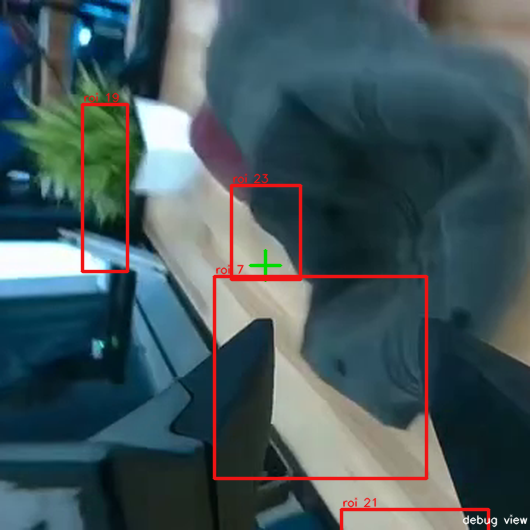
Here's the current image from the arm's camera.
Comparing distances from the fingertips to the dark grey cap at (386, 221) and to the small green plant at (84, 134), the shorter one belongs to the dark grey cap.
